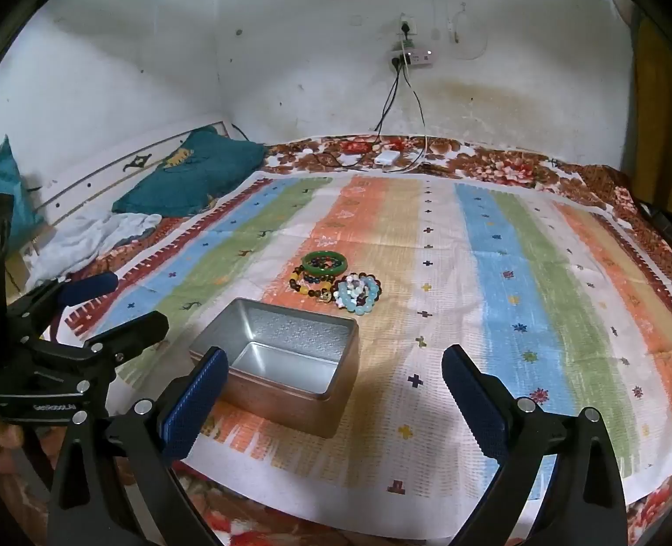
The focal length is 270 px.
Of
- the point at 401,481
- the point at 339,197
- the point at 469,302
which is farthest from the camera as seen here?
the point at 339,197

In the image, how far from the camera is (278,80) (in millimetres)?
1045

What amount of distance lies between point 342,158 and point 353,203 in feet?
1.50

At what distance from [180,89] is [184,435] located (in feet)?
4.73

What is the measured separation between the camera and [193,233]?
2.033 ft

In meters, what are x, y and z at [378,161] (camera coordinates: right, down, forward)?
(0.158, -0.422, 0.943)

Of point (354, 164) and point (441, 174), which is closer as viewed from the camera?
point (441, 174)

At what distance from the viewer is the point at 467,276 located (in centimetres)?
38.7

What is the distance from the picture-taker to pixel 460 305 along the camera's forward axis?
0.34m

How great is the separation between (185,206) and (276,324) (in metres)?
0.64

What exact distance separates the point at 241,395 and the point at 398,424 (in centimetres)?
14.4

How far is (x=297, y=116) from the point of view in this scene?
1.14 meters

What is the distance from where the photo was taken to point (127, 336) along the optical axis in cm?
10.4

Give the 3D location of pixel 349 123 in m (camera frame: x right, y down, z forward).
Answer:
(0.060, -0.681, 1.094)

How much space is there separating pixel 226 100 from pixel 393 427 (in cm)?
159.0

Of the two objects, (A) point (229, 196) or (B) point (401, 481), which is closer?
(B) point (401, 481)

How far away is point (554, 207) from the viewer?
59.9 cm

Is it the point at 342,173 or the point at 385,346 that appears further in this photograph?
the point at 342,173

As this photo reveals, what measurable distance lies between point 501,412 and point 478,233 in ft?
1.68

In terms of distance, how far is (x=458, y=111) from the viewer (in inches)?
35.16

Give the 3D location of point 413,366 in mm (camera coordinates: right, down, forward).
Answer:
(81, 98, 263)

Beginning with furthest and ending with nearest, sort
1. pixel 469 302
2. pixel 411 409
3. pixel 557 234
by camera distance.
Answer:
1. pixel 557 234
2. pixel 469 302
3. pixel 411 409

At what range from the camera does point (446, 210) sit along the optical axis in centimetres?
59.3
